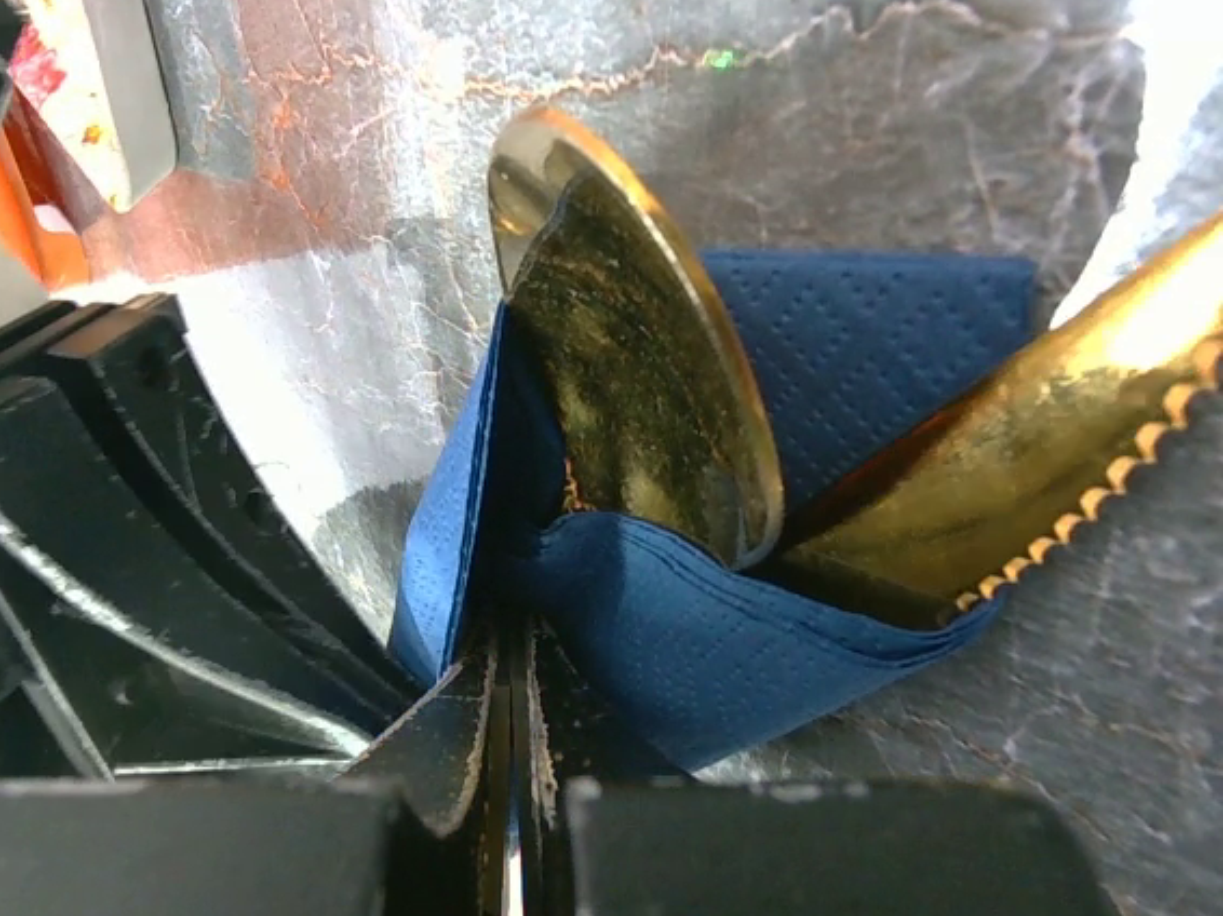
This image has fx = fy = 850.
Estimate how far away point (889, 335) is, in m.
0.070
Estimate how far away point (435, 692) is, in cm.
10.4
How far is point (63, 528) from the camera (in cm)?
13.5
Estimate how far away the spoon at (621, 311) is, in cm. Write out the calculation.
Real size: about 4.7 cm
Opposite edges: (562, 114), (690, 538)
Size in pixels = sqrt((690 - 562)^2 + (538 - 114)^2) = 443 px
Distance = focal length * real size / size in pixels = 850 * 4.7 / 443 = 9.0 cm
